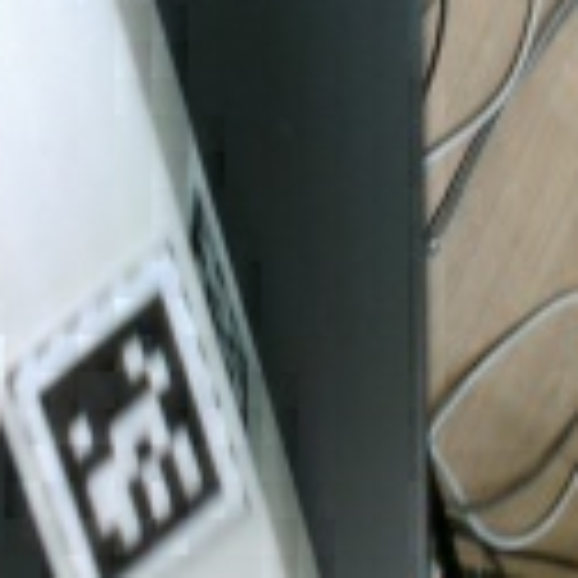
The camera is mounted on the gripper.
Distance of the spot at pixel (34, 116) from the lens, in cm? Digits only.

9.6

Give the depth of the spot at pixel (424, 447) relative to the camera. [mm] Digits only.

142

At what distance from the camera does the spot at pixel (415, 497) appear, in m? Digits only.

0.143

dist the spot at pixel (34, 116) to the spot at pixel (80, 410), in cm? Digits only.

2.4

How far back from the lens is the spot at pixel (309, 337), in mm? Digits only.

136

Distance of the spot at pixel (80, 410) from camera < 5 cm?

No

